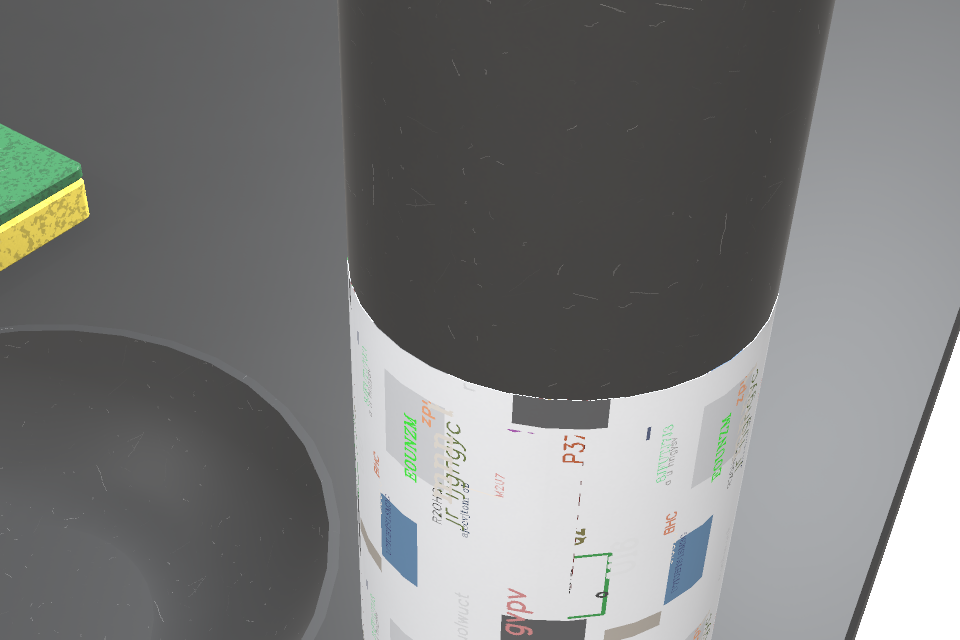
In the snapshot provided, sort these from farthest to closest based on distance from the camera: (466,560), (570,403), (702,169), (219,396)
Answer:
(219,396)
(466,560)
(570,403)
(702,169)

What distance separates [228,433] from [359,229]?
185 millimetres

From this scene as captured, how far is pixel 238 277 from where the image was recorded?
0.55 m

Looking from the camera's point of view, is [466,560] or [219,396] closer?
[466,560]

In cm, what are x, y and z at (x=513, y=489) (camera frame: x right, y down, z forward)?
(0.6, 3.3, 28.8)

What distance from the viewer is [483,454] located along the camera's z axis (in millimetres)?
284

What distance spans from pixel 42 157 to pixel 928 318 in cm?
33.3

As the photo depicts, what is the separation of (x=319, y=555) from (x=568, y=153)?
0.19 m

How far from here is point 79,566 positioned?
0.43m

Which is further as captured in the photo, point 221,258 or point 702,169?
point 221,258

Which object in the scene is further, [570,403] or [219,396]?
[219,396]

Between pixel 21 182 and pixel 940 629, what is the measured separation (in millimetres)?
936

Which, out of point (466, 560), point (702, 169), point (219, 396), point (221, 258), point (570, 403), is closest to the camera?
point (702, 169)

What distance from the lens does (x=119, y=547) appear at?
1.442ft

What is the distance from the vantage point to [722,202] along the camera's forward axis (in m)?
0.25

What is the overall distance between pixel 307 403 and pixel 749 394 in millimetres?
227

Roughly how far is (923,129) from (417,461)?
1.349ft

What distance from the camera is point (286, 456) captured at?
0.43 meters

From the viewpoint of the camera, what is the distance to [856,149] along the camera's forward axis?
62.4cm

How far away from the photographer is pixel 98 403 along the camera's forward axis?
46.3 cm

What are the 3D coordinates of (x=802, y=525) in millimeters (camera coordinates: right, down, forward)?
(99, 63, 459)

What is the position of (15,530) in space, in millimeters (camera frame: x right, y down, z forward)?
(-139, 63, 444)

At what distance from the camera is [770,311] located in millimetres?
289
